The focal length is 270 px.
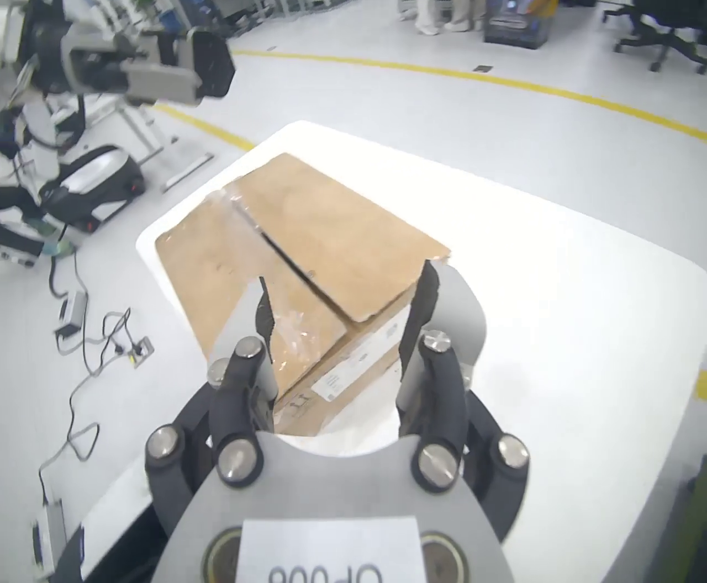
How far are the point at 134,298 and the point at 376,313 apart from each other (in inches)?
65.72

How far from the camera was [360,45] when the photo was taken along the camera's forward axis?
8.514 feet

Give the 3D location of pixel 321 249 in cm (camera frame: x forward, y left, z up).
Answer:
(28.3, 2.2, 3.7)

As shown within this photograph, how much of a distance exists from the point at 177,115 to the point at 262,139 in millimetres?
1435

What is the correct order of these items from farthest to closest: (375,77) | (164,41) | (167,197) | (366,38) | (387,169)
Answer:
(366,38) → (375,77) → (167,197) → (387,169) → (164,41)

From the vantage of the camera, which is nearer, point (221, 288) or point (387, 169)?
point (221, 288)

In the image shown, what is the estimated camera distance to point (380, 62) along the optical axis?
7.487 feet

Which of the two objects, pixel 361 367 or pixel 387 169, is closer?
pixel 361 367

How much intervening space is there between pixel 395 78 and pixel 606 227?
2.319m

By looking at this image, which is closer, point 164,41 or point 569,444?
point 164,41

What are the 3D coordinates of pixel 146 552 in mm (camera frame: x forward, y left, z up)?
(552, 442, -614)

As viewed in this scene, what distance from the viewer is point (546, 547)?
0.772 feet

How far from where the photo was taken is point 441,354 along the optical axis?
0.267 feet

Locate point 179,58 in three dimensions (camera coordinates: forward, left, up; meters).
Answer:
(0.235, 0.152, 0.216)

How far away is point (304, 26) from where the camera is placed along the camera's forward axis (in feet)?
11.105

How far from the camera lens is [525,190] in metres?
1.241

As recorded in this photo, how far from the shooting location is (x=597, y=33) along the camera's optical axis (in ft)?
6.115

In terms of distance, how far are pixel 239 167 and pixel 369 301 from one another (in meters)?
0.677

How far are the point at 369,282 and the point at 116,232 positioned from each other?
7.326ft

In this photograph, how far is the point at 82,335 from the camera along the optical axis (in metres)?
1.368

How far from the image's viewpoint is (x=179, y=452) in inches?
2.64

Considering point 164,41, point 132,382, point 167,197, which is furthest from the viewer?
point 167,197

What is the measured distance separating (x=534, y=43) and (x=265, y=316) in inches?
120.47
